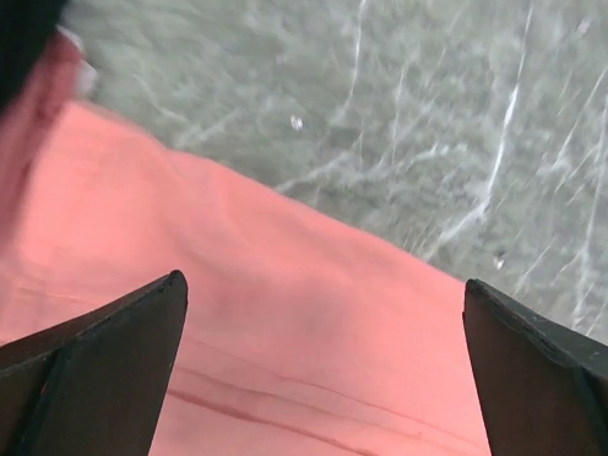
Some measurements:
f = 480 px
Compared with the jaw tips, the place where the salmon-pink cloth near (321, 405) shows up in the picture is lower.
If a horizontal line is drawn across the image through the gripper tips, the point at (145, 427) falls below it.
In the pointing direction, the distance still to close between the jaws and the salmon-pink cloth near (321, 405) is 22 mm.
